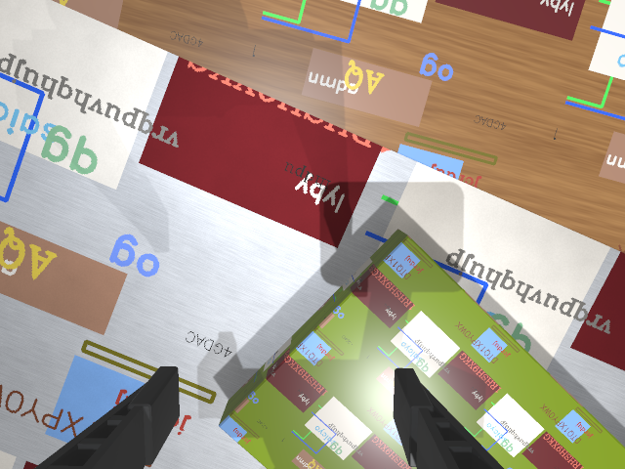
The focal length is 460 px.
> How far into the scene is the point at (520, 147), counting from the camera?
Approx. 9.5 inches
> Report the point-to-point distance between the box at (450, 352) and the point at (163, 7).
Approx. 8.9 inches
> What's the depth of the point at (136, 304) in this frame?
Approx. 9.9 inches
> i need the depth for the box at (450, 352)
Approx. 8.8 inches
